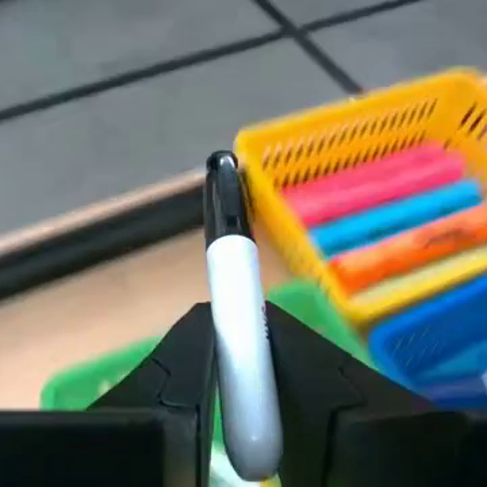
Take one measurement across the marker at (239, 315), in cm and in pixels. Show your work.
True size ≈ 1.1 cm
Endpoints: (212, 319), (265, 313)
Size in pixels = sqrt((265 - 212)^2 + (319 - 313)^2) = 53 px
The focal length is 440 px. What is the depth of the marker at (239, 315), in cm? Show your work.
Depth = focal length * true size / size in pixels = 440 * 1.1 / 53 = 9.1 cm
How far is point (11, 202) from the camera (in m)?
1.390
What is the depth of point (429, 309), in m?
0.167
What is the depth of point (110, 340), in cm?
22.4
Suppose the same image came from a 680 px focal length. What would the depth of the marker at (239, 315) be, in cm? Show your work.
Depth = focal length * true size / size in pixels = 680 * 1.1 / 53 = 14.1 cm
